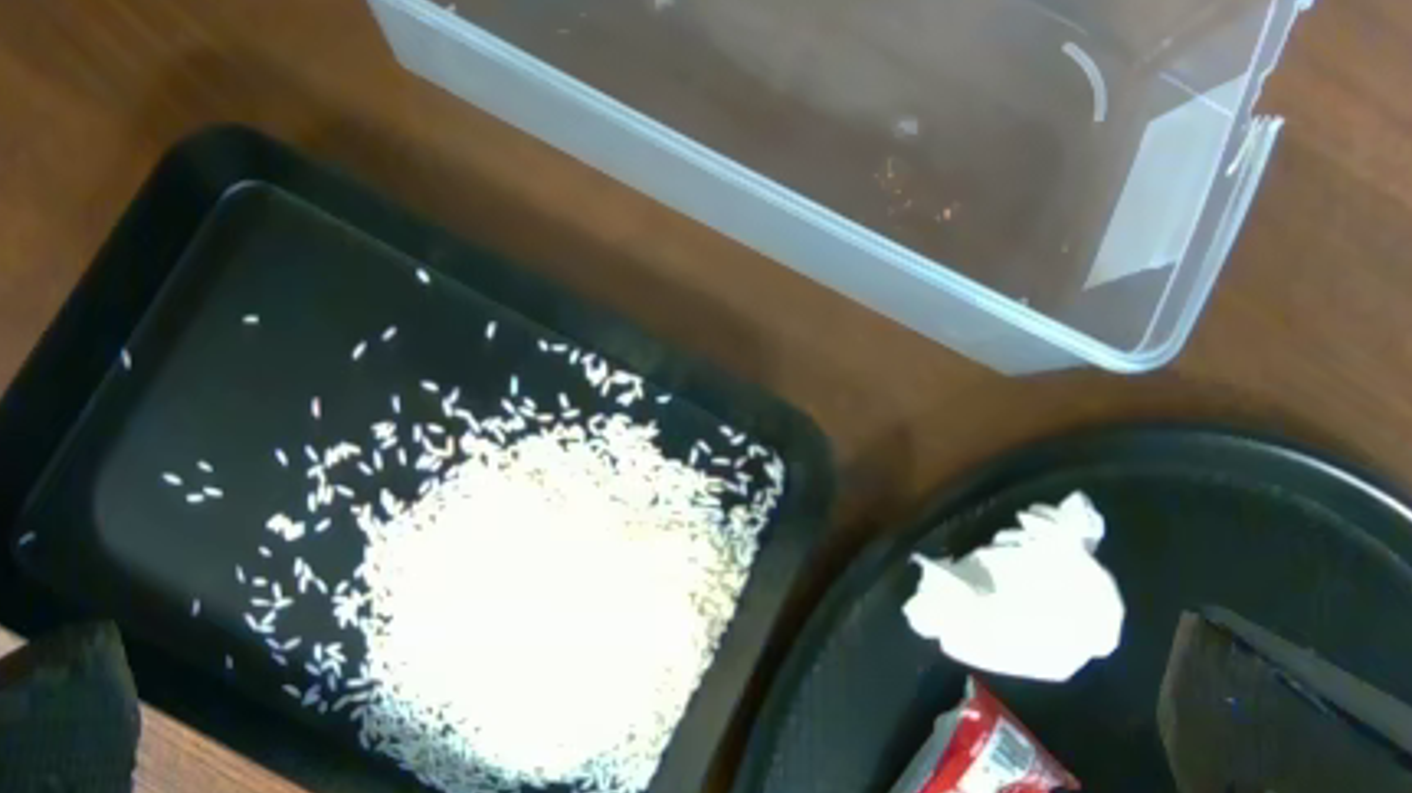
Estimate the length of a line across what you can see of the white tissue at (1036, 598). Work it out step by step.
True size ≈ 6.3 cm
Edges: (938, 641), (1101, 570)
Size in pixels = √((1101 − 938)² + (641 − 570)²) = 178 px
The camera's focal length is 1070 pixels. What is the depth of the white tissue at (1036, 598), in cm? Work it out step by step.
Depth = focal length × true size / size in pixels = 1070 × 6.3 / 178 = 37.9 cm
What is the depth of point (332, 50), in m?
0.440
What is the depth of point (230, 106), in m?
0.430
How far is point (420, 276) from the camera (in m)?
0.420
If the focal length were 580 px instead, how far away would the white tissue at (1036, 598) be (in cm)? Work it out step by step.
Depth = focal length × true size / size in pixels = 580 × 6.3 / 178 = 20.5 cm
